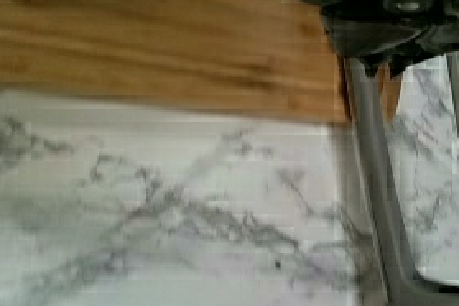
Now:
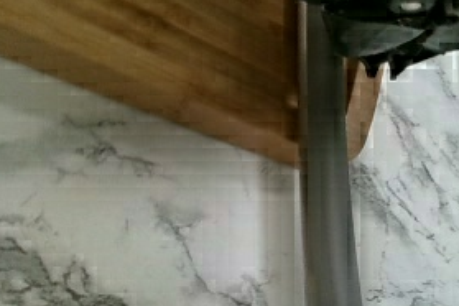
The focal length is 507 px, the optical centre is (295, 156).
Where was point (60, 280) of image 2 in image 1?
[242, 223]
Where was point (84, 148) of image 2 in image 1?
[237, 150]
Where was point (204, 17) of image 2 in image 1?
[288, 55]
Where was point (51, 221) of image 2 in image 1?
[231, 194]
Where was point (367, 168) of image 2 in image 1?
[400, 116]
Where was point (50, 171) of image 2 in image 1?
[224, 167]
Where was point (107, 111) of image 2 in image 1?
[243, 124]
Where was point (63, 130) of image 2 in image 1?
[225, 142]
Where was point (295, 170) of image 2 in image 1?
[352, 130]
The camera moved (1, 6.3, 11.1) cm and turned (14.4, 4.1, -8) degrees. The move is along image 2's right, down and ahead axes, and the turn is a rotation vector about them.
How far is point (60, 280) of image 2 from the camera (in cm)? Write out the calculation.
Match in image 1: (242, 223)
Lens distortion: small
Corrected for the turn = (242, 223) rotated by (-14.4, -4.1, 8) degrees = (181, 350)
Shift in x = 181 - 60 = 121 px
Pixels from centre = 181 - 295 = -114 px
Depth = (focal length * move right - pixels from centre * move ahead) / shift = (507 * 1 - (-114) * 11.1) / 121 = (507 - (-1265.4)) / 121 = 1772.4 / 121 = 14.6 cm
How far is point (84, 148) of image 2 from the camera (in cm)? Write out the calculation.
Match in image 1: (237, 150)
Lens distortion: small
Corrected for the turn = (237, 150) rotated by (-14.4, -4.1, 8) degrees = (190, 269)
Shift in y = 269 - 148 = 121 px
Pixels from centre = 269 - 156 = 113 px
Depth = (focal length * move down - pixels from centre * move ahead) / shift = (507 * 6.3 - 113 * 11.1) / 121 = (3194.1 - 1254.3) / 121 = 1939.8 / 121 = 16.0 cm
